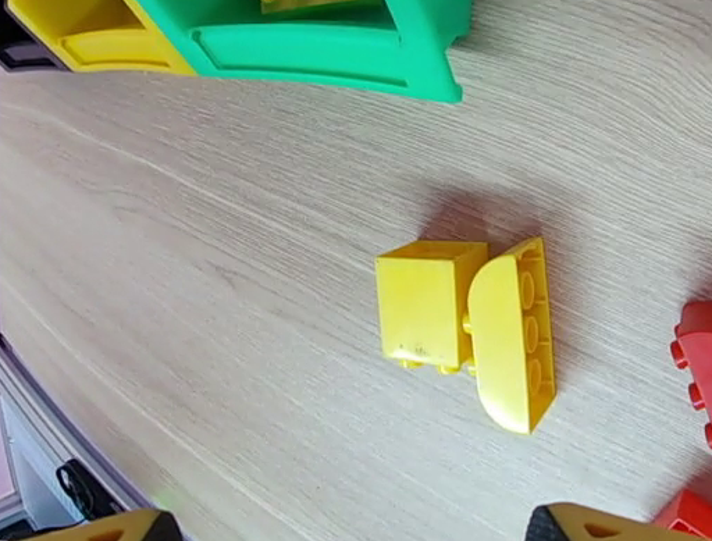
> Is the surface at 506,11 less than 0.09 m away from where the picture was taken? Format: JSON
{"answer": false}
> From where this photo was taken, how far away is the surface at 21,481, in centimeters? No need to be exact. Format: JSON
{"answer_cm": 67}
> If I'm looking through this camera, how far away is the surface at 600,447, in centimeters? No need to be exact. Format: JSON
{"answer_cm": 21}
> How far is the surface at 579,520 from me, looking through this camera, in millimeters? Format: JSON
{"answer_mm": 81}
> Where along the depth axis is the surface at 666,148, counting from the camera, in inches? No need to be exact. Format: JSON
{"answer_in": 7}
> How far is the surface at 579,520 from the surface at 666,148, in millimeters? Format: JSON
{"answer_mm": 138}
